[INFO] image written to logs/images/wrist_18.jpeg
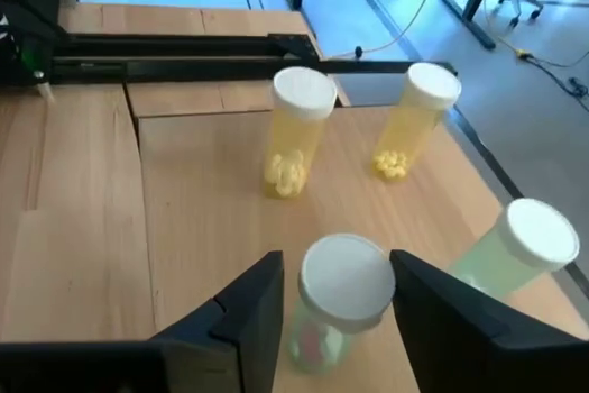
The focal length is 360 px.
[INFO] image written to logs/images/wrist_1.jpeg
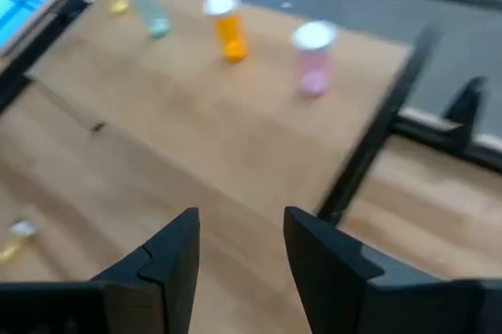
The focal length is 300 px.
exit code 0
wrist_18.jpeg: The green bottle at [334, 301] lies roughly 0.7 in from the fingertips.
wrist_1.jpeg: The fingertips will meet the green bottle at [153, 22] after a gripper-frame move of 3.4 in to the left, 3.6 in up and 11.5 in forward.
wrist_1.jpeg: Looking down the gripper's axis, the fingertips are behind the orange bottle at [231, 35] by 8.0 in.
